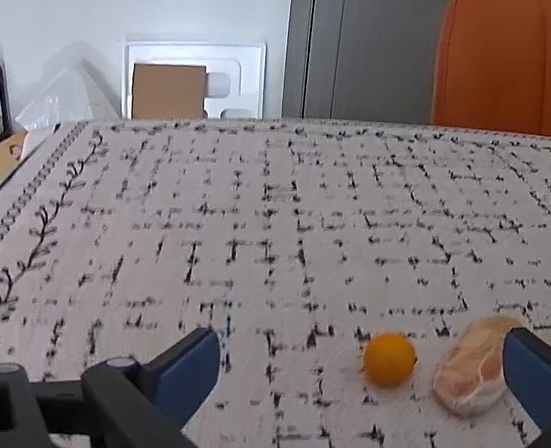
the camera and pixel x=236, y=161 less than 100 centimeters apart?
yes
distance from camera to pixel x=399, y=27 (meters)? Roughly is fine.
Roughly 1.60 meters.
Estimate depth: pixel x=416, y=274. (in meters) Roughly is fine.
I'd say 0.30 meters.
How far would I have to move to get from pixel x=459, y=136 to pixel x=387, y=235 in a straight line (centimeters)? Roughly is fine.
Around 22 centimeters.
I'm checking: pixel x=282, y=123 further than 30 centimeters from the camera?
yes
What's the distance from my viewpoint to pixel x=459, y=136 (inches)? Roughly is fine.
Maybe 20 inches.
